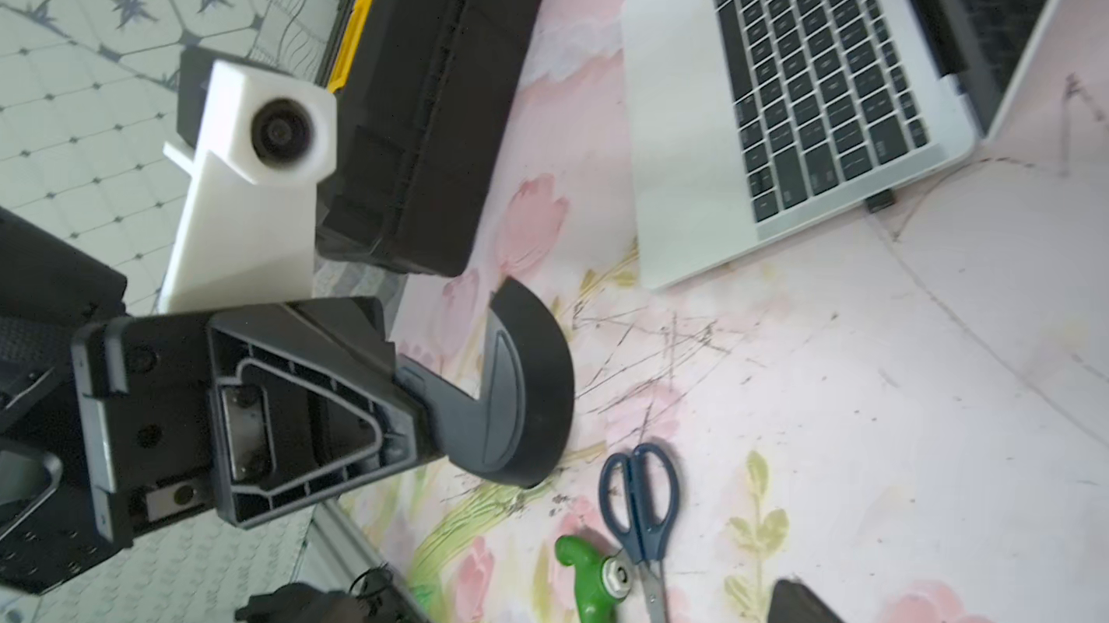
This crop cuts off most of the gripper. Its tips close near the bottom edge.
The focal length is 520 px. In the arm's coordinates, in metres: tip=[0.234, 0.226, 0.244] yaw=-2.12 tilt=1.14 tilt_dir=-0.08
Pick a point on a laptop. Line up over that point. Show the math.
Laptop: pixel (828, 40)
Spot straight below the gripper: (912, 617)
Offset right in the image: about 0.041 m, ignoring height (the point only appears left of the landing spot because of the viewpoint)
Offset up in the image: about 0.317 m
Image right, in the arm's axes = (cos(yaw), sin(yaw)) = (cos(-2.12), sin(-2.12)) = (-0.522, -0.853)
Image up, in the arm's axes = (-sin(yaw), cos(yaw)) = (0.853, -0.522)
Move = offset right * image right + offset up * image up = 0.041 * (-0.522, -0.853) + 0.317 * (0.853, -0.522) = (0.249, -0.200) m
Goal = tip + move = (0.234, 0.226) + (0.249, -0.200) = (0.483, 0.026) m
Distance to move = sqrt(0.249^2 + (-0.200)^2) = 0.319 m
Lined up before the move (within 0.02 m)? 0.319 >= 0.02, so no
